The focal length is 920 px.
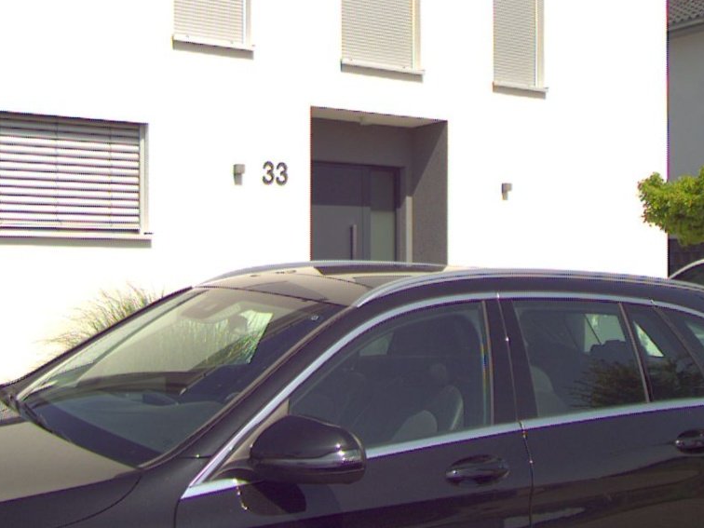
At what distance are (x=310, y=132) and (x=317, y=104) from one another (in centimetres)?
44

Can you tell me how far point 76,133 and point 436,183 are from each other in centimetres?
399

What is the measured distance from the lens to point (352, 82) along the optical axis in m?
9.23

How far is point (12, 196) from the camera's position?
7445 mm

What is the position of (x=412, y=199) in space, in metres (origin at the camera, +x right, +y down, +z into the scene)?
(0.65, -0.70, 10.36)

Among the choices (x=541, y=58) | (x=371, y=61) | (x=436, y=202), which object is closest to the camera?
(x=371, y=61)

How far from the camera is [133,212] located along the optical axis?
26.2ft

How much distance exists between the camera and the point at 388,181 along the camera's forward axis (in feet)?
34.7

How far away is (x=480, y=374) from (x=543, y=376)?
58 cm

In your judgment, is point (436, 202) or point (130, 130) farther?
point (436, 202)

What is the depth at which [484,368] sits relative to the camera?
2837mm

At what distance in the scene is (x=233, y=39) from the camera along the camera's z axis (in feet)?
27.3

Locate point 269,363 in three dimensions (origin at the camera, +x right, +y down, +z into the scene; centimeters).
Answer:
(-35, 40, 379)

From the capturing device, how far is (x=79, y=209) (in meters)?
7.74

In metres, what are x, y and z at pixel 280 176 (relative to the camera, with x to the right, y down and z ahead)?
(-0.70, -0.81, 8.78)

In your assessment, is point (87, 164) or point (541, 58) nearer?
point (87, 164)

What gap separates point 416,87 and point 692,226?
3.21 m

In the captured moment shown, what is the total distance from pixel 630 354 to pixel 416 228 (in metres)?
7.20

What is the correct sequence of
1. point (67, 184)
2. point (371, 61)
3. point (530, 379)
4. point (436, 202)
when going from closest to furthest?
1. point (530, 379)
2. point (67, 184)
3. point (371, 61)
4. point (436, 202)

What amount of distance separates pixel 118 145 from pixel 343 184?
284 centimetres

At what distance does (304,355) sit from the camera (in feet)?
8.09

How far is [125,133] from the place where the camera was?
7974mm

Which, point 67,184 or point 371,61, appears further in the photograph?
point 371,61
